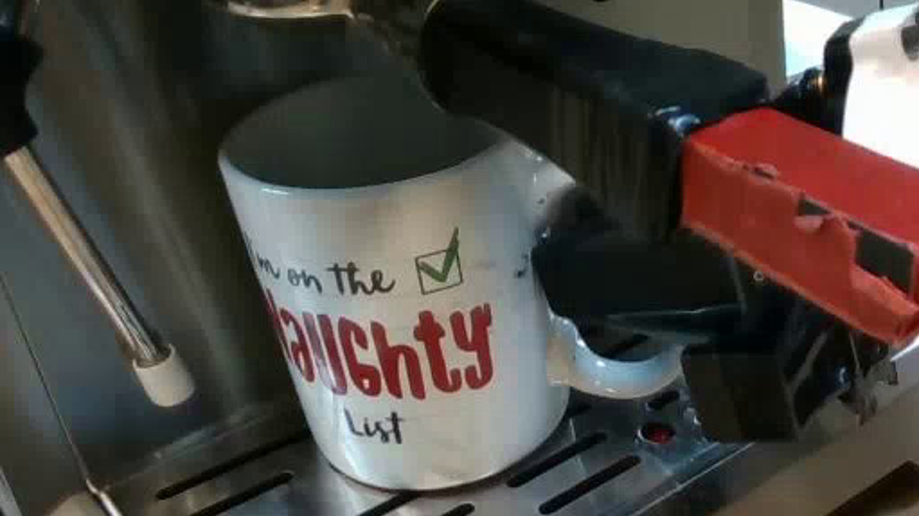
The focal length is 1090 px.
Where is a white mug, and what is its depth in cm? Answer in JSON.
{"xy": [389, 214], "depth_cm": 25.3}
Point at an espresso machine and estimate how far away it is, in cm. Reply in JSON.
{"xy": [166, 477], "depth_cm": 32.2}
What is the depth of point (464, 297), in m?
0.268
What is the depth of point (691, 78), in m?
0.176
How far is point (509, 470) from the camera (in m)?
0.320
